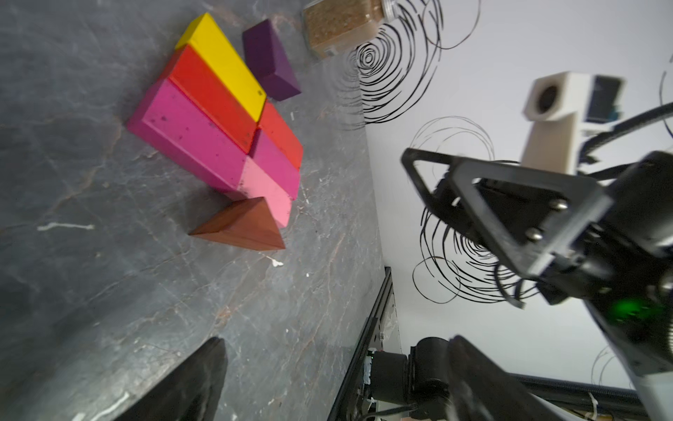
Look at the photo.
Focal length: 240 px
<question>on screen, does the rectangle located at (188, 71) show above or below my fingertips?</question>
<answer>Above</answer>
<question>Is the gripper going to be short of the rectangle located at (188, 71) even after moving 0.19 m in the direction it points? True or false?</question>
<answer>False</answer>
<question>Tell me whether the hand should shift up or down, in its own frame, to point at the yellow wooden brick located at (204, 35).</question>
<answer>up</answer>
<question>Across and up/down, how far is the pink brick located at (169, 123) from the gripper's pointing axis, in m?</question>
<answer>left by 0.084; up by 0.072</answer>
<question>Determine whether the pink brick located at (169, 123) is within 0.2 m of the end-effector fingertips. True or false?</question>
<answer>True</answer>
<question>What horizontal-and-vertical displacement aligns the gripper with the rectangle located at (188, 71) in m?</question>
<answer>left by 0.082; up by 0.095</answer>
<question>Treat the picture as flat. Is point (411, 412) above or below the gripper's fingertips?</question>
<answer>Below</answer>
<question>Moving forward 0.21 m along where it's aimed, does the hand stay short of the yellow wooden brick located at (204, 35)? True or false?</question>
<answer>False</answer>
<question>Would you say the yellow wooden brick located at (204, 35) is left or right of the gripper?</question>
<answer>left</answer>
